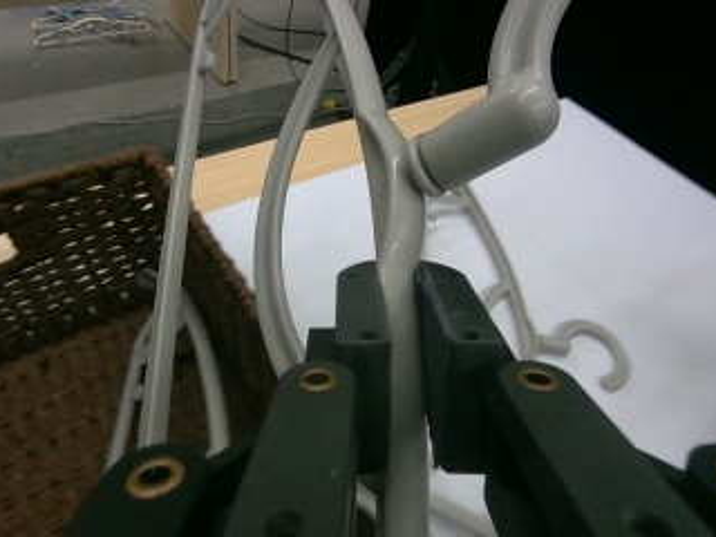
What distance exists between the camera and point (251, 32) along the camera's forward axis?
6.635ft

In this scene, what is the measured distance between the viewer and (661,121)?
3.265ft

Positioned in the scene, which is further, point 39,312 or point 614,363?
point 614,363

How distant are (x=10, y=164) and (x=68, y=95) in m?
0.36

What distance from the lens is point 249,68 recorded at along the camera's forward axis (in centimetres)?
184.1

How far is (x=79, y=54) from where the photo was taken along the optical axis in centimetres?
170.3

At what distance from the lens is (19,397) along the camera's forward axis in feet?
0.98

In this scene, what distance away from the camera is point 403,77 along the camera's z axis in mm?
1596

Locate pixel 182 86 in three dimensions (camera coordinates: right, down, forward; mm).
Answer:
(-616, -640, 1687)

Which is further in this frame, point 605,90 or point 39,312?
point 605,90

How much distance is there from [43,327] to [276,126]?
1405 mm

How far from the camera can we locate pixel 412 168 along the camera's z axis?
126 mm

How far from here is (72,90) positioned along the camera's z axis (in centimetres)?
156.3

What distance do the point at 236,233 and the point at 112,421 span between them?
0.18m

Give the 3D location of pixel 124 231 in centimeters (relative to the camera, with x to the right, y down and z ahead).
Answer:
(-15.7, -2.5, 32.3)

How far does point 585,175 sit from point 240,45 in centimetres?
173.3

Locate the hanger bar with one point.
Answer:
(399,336)

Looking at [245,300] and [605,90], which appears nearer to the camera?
[245,300]
